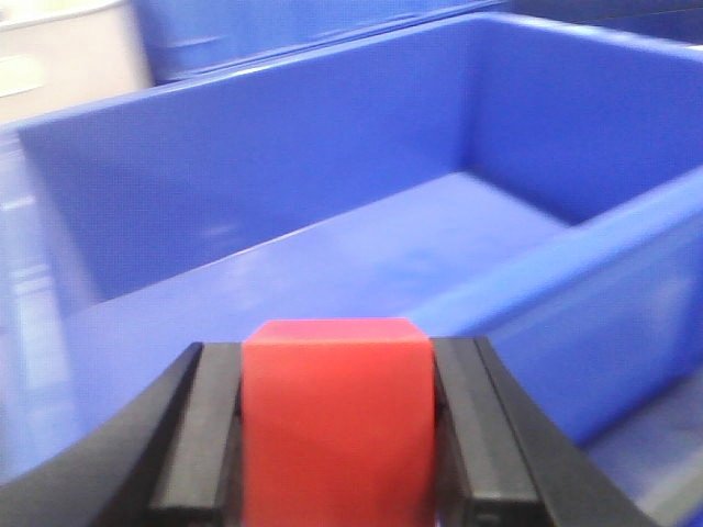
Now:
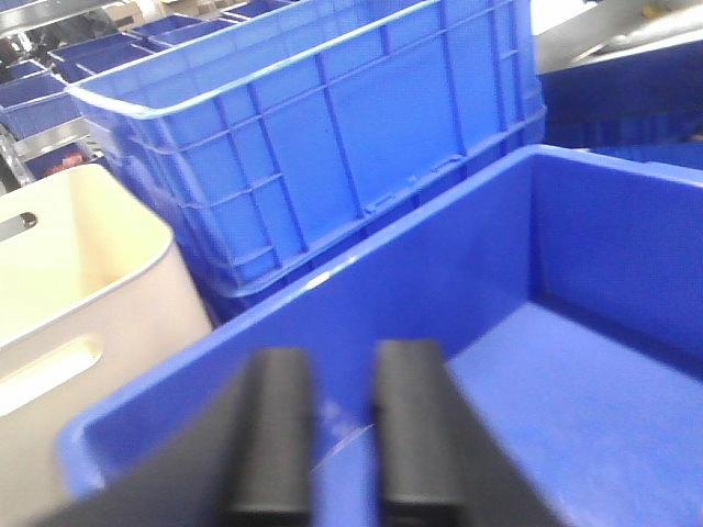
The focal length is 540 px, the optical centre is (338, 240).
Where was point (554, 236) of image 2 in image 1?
[491, 102]
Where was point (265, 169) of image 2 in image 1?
out of view
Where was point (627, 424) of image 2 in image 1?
[511, 253]
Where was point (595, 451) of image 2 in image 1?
[476, 267]
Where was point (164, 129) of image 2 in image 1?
out of view
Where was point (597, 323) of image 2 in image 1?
[512, 188]
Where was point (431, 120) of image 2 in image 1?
out of view
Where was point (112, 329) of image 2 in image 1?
[54, 60]
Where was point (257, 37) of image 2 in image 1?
out of view
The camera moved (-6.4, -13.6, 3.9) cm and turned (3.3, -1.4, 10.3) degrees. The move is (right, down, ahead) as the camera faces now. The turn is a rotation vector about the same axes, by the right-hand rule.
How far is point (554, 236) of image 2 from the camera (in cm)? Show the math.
Same point in image 1: (491, 102)
Lens distortion: small
Corrected for the turn = (491, 102) rotated by (-3.3, 1.4, -10.3) degrees = (479, 108)
Disparity in y = 108 − 236 = -128 px
Pixels from centre = 108 − 240 = -132 px
Depth = (focal length × move down − pixels from centre × move ahead) ÷ disparity = (540 × (-13.6) − (-132) × 3.9) ÷ (-128) = (-7344 − (-514.8)) ÷ (-128) = -6829.2 ÷ (-128) = 53.4 cm
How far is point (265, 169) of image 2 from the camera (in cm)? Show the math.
Same point in image 1: out of view, so can't triangulate
Depth ≈ 43.1 cm
